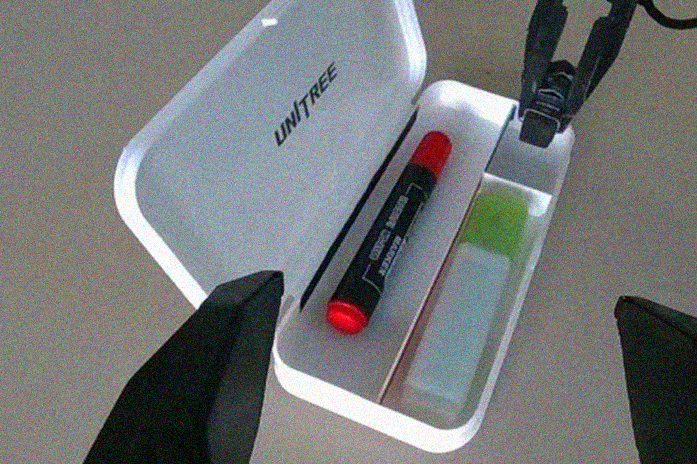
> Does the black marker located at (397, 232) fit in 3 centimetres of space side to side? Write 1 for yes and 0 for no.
1
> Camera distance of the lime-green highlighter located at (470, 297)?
It's about 25.9 centimetres away.
